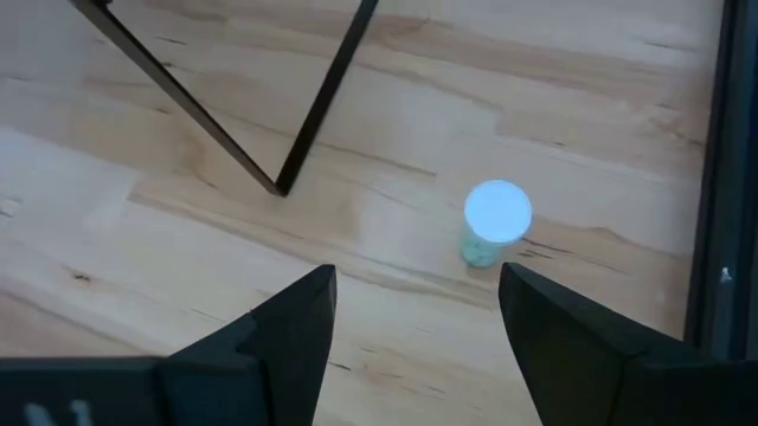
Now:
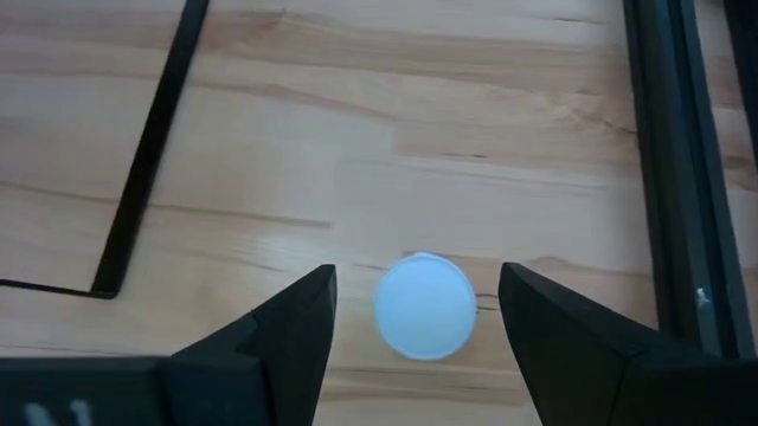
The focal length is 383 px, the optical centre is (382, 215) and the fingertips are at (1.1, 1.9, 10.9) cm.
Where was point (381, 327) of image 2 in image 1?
[472, 226]
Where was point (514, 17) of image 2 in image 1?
[615, 39]
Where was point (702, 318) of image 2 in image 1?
[721, 291]
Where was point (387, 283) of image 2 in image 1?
[474, 199]
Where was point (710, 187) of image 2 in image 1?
[756, 201]
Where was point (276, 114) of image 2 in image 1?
[410, 93]
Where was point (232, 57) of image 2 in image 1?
[385, 48]
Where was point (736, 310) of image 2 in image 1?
[753, 289]
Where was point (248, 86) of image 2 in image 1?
[393, 70]
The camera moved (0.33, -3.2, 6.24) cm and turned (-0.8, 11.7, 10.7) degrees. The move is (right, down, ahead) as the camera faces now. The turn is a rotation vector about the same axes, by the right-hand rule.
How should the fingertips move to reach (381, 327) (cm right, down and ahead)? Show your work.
In image 1: (472, 226)
Lens distortion: small
Corrected for the turn = (472, 226) rotated by (0.8, -11.7, -10.7) degrees = (393, 211)
Disparity in y = 211 − 327 = -116 px
Pixels from centre = 211 − 215 = -4 px
Depth = (focal length × move down − pixels from centre × move ahead) ÷ disparity = (383 × (-3.2) − (-4) × 6.24) ÷ (-116) = (-1225.6 − (-24.96)) ÷ (-116) = -1200.64 ÷ (-116) = 10.4 cm
Right of the camera = (x − centre x) × depth ÷ focal length = (381 − 382) × 10.4 ÷ 383 = 0.0 cm
Down from the camera = (y − centre y) × depth ÷ focal length = (327 − 215) × 10.4 ÷ 383 = 3.0 cm
Offset = (right, down, depth) − fingertips = (0.0, 3.0, 10.4) − (1.1, 1.9, 10.9) = (-1.1, 1.1, -0.5) cm
If I closed now, would that point be between the fingertips? yes
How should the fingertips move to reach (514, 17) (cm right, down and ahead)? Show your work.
In image 1: (615, 39)
Lens distortion: small
Corrected for the turn = (615, 39) rotated by (0.8, -11.7, -10.7) degrees = (487, 18)
Disparity in x = 487 − 514 = -27 px
Pixels from centre = 487 − 382 = 105 px
Depth = (focal length × move right − pixels from centre × move ahead) ÷ disparity = (383 × 0.33 − 105 × 6.24) ÷ (-27) = (126.39 − 655.2) ÷ (-27) = -528.81 ÷ (-27) = 19.6 cm
Right of the camera = (x − centre x) × depth ÷ focal length = (514 − 382) × 19.6 ÷ 383 = 6.8 cm
Down from the camera = (y − centre y) × depth ÷ focal length = (17 − 215) × 19.6 ÷ 383 = -10.1 cm
Offset = (right, down, depth) − fingertips = (6.8, -10.1, 19.6) − (1.1, 1.9, 10.9) = (5.7, -12.0, 8.7) cm
If I closed now, would that point be between the fingertips? no
